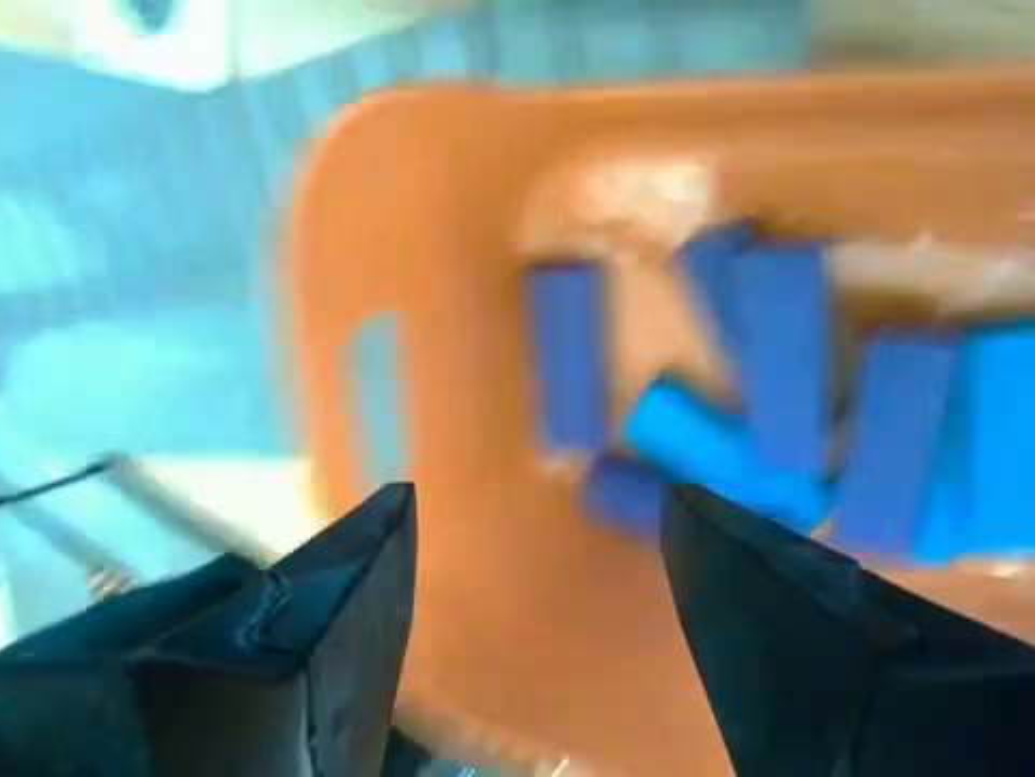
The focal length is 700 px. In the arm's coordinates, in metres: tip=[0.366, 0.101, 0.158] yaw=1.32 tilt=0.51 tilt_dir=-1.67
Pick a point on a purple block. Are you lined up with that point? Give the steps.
Purple block: pixel (908, 359)
Spot straight below the gripper: (732, 285)
Error right in the image: about 0.053 m
Error up in the image: about -0.013 m
Image right, in the arm's axes = (cos(yaw), sin(yaw)) = (cos(1.32), sin(1.32)) = (0.248, 0.969)
Image up, in the arm's axes = (-sin(yaw), cos(yaw)) = (-0.969, 0.248)
Move = error right * image right + error up * image up = 0.053 * (0.248, 0.969) + (-0.013) * (-0.969, 0.248) = (0.026, 0.048) m
New position = tip + move = (0.366, 0.101) + (0.026, 0.048) = (0.392, 0.149) m
Distance to move = sqrt(0.026^2 + 0.048^2) = 0.055 m
Lined up (within 0.02 m)? 0.055 >= 0.02, so no
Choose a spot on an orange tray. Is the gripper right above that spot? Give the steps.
Orange tray: pixel (893, 180)
Spot straight below the gripper: (732, 285)
Error right in the image: about 0.039 m
Error up in the image: about 0.034 m
Image right, in the arm's axes = (cos(yaw), sin(yaw)) = (cos(1.32), sin(1.32)) = (0.248, 0.969)
Image up, in the arm's axes = (-sin(yaw), cos(yaw)) = (-0.969, 0.248)
Move = error right * image right + error up * image up = 0.039 * (0.248, 0.969) + 0.034 * (-0.969, 0.248) = (-0.023, 0.046) m
New position = tip + move = (0.366, 0.101) + (-0.023, 0.046) = (0.343, 0.147) m
Distance to move = sqrt((-0.023)^2 + 0.046^2) = 0.051 m
Lined up (within 0.02 m)? 0.051 >= 0.02, so no
